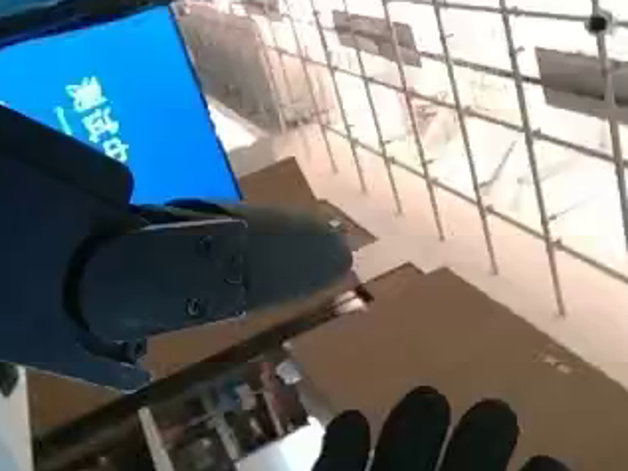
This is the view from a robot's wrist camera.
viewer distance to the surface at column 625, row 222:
349.6 cm
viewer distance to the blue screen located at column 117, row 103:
115.2 cm
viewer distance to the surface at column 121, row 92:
114.8 cm
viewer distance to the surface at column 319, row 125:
573.8 cm
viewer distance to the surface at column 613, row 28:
317.5 cm
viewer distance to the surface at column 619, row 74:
325.3 cm
